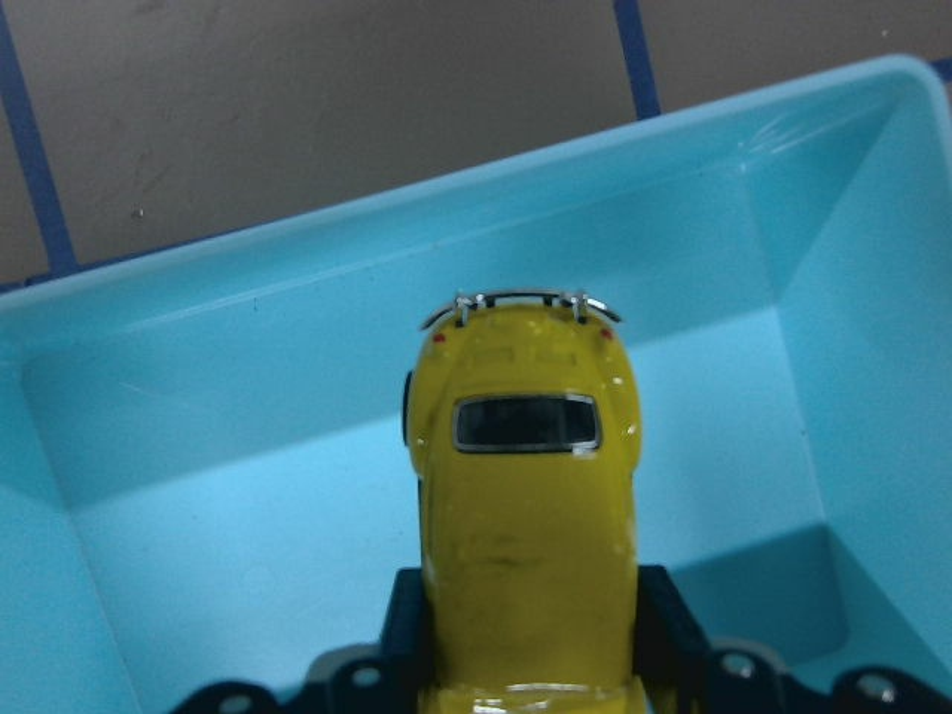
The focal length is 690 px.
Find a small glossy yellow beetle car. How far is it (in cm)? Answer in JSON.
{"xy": [524, 423], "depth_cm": 13.5}
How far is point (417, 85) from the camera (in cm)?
27.3
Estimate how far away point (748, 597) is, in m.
0.301
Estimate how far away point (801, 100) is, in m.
0.189
